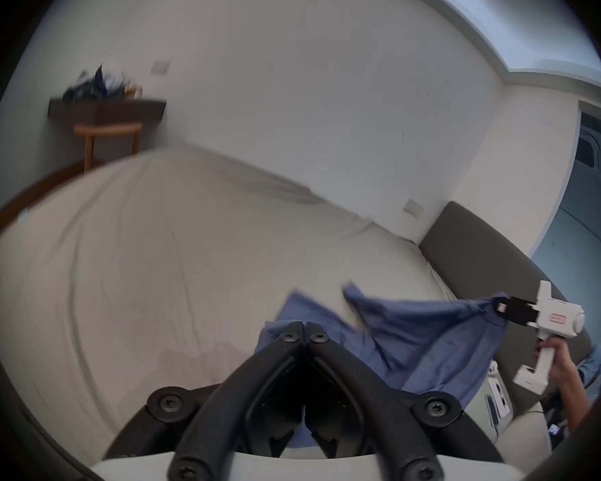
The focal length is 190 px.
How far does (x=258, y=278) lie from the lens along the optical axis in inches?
19.07

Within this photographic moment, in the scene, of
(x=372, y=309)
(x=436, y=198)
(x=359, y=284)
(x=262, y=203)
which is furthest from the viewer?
(x=436, y=198)

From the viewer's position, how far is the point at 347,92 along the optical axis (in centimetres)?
95.6

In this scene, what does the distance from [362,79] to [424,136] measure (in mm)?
591

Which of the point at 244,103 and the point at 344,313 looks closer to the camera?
the point at 344,313

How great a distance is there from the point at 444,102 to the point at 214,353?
5.891ft

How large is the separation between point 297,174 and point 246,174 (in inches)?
14.07

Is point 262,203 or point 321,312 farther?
point 262,203

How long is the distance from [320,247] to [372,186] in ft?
2.60

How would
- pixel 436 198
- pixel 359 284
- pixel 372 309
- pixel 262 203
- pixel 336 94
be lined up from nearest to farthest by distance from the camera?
pixel 372 309, pixel 359 284, pixel 262 203, pixel 336 94, pixel 436 198

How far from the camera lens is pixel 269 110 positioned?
1.03m

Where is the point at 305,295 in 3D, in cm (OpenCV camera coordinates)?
(1.3, 14.7, 50.3)

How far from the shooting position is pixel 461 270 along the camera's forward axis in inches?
39.04

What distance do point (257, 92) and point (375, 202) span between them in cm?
110.1

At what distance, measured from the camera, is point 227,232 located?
573mm

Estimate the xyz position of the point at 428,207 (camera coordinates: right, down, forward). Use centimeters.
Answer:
(103.9, -26.4, 134.5)

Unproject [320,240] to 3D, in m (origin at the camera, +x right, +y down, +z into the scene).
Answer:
(0.081, 0.001, 0.796)

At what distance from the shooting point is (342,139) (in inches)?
44.15

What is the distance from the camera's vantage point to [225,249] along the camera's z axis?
512 millimetres

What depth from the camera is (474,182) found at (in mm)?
1080

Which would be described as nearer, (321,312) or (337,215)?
(321,312)

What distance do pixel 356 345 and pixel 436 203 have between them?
1.44 m

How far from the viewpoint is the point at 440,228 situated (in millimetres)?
1299
